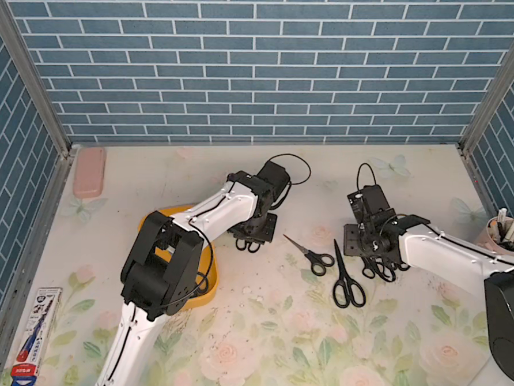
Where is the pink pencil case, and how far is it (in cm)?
(89, 173), 113.6 cm
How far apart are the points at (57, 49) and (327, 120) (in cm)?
72.4
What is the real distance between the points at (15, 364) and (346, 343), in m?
0.660
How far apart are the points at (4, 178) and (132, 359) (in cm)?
60.0
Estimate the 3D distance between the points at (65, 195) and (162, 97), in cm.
36.4
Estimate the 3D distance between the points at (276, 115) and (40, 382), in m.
0.837
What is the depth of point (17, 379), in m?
0.826
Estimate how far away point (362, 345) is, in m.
0.876
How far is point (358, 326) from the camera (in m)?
0.900
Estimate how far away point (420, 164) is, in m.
1.211
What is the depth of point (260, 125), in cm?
122.4
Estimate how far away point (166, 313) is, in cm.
59.3
